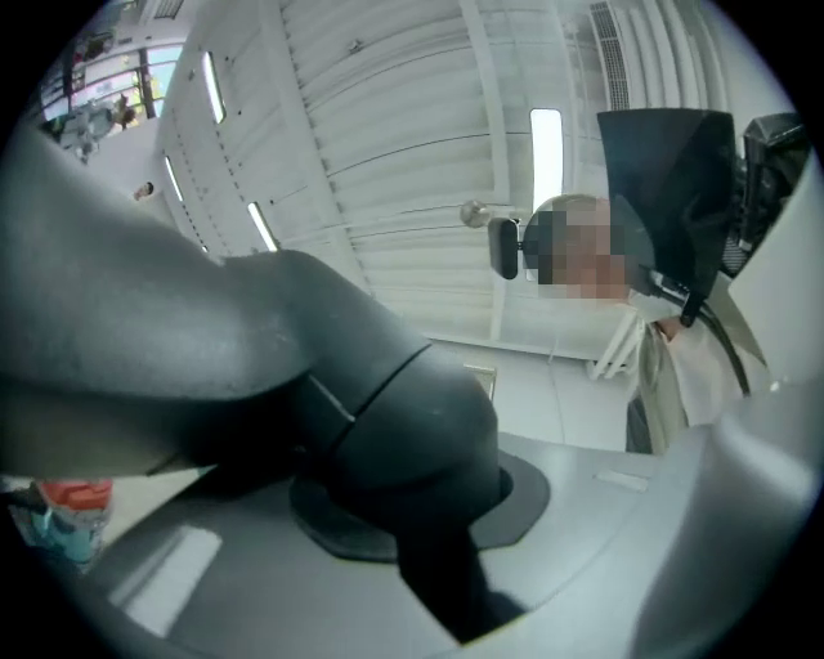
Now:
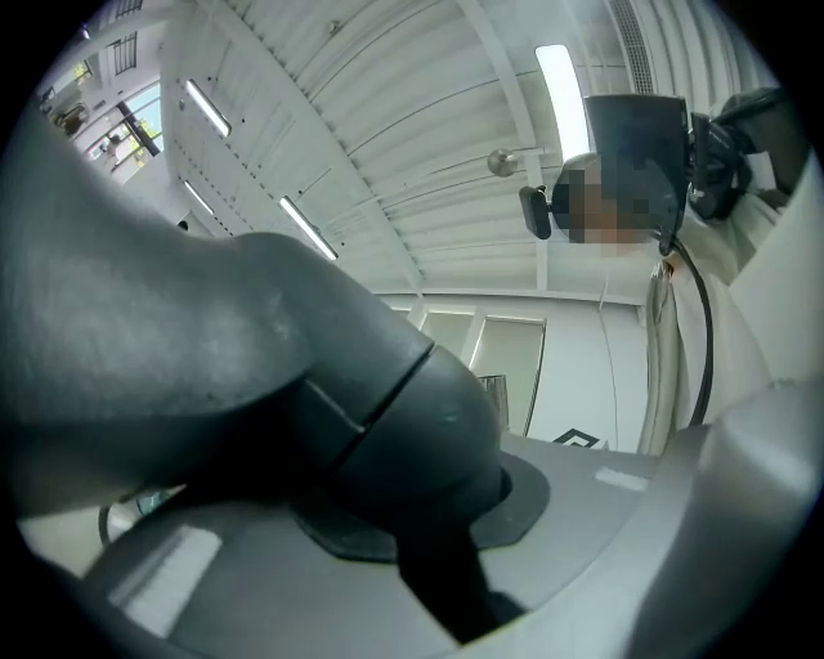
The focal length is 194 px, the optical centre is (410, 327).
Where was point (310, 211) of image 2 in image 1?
[277, 224]
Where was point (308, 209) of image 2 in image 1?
[275, 221]
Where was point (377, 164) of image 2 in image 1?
[354, 192]
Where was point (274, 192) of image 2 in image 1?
[246, 195]
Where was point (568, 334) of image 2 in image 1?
[518, 384]
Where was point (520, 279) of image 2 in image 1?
[474, 328]
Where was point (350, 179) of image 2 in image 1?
[324, 201]
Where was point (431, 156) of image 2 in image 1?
[408, 196]
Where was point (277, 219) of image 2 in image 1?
[242, 224]
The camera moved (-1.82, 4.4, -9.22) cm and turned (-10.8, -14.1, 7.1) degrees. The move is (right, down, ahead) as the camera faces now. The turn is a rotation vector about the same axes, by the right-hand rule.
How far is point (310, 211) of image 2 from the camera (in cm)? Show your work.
Match in image 1: (277, 224)
Lens distortion: too large to triangulate
Depth ≈ 254.3 cm
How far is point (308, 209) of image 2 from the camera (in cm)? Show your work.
Match in image 1: (275, 221)
Lens distortion: too large to triangulate
Depth ≈ 251.4 cm
